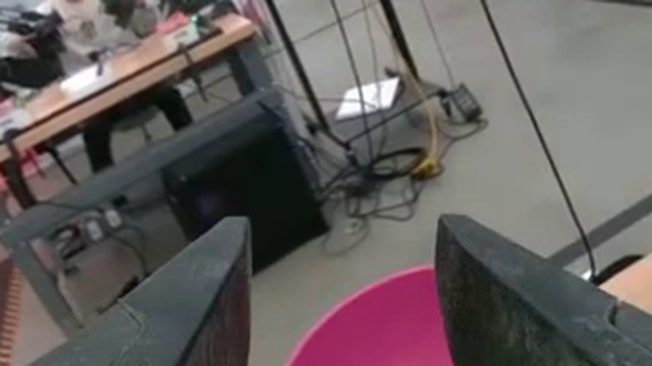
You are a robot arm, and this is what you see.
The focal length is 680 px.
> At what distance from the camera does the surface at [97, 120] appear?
121.8 in.
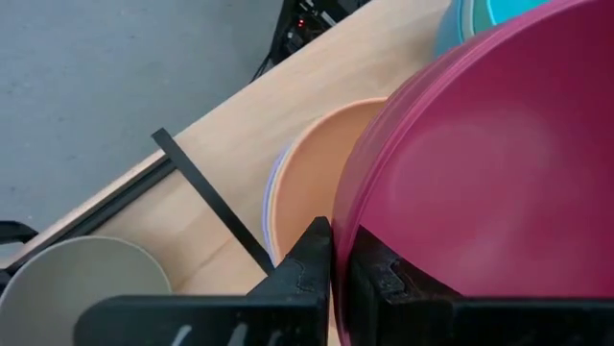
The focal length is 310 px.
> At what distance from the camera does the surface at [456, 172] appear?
5.0 in.
